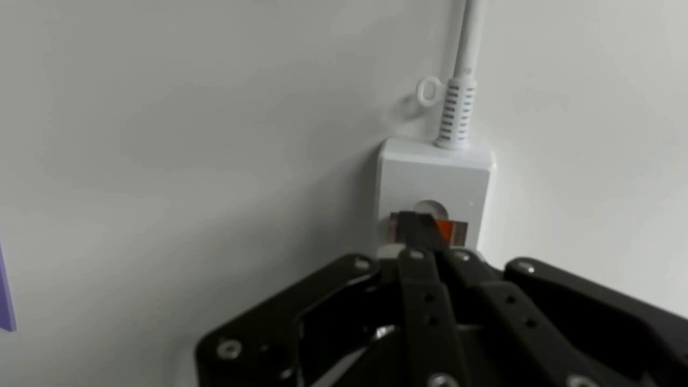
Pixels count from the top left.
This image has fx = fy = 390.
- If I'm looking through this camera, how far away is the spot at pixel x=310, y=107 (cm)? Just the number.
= 20.2
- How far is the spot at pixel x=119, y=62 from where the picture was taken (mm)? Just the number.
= 218
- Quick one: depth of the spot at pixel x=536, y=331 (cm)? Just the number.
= 8.6
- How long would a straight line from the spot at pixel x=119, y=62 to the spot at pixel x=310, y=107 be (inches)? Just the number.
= 4.4
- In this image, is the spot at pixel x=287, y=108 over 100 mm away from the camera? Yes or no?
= Yes.
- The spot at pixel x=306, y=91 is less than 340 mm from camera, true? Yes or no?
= Yes.
